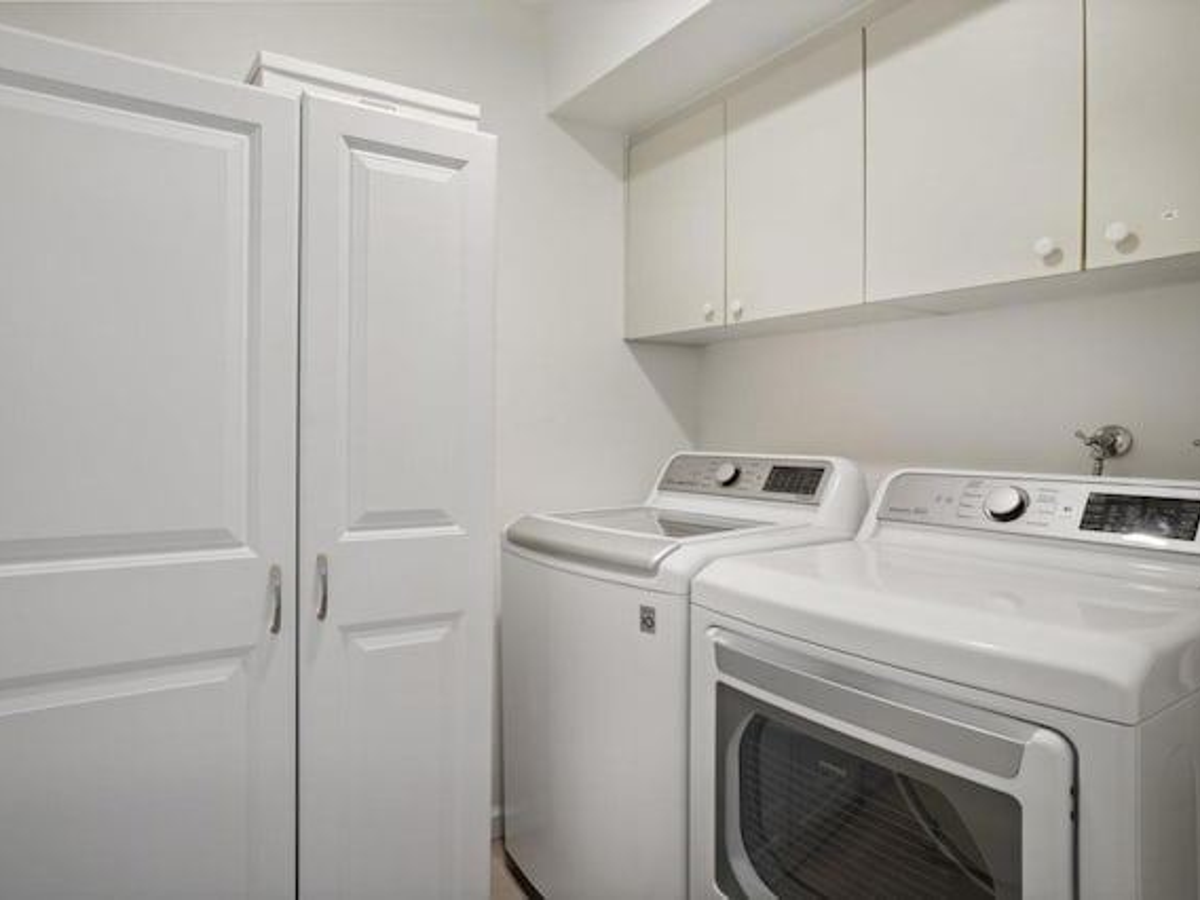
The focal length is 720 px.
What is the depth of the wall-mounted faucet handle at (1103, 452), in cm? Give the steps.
Endpoints: (1089, 453), (1133, 435)
True span ≈ 10.0 cm
Span in pixels = sqrt((1133 - 1089)^2 + (453 - 435)^2) = 48 px
Depth = focal length * true span / span in pixels = 720 * 10.0 / 48 = 150.0 cm
